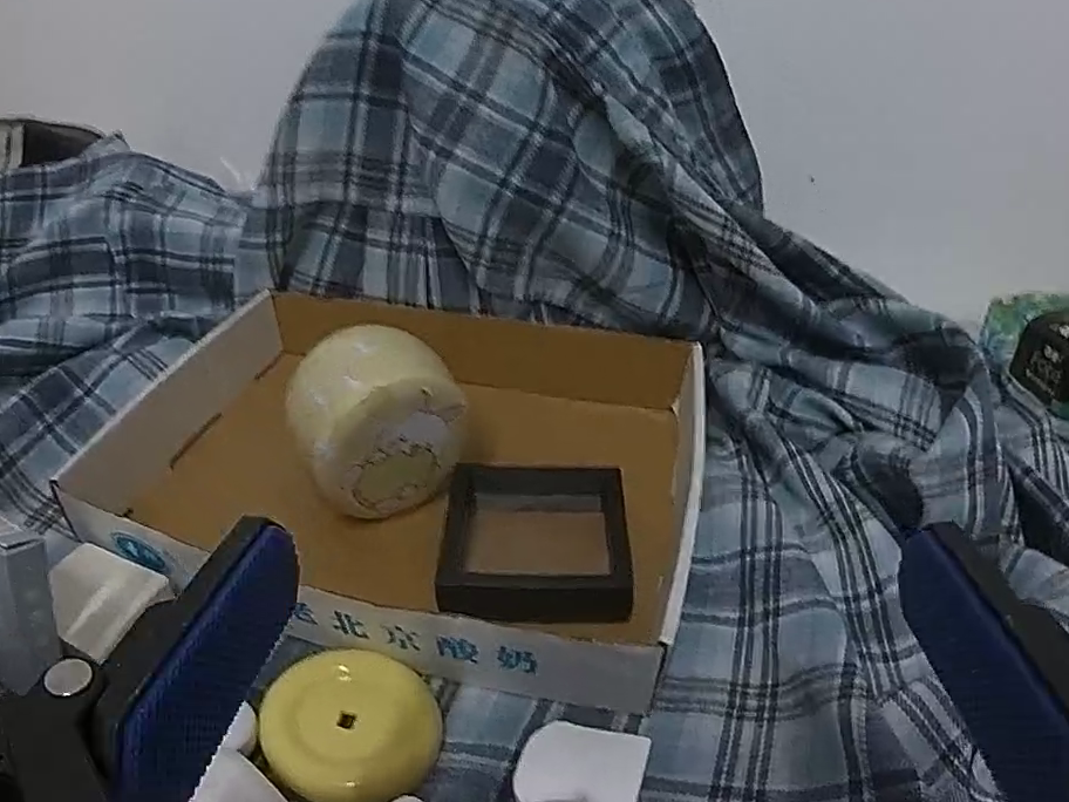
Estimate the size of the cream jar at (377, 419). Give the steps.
True size ~ 8.0 cm
Endpoints: (329, 335), (426, 503)
Size in pixels = sqrt((426 - 329)**2 + (503 - 335)**2) = 194 px
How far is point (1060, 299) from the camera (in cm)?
40.4
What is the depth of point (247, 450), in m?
0.316
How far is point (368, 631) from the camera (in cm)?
20.8
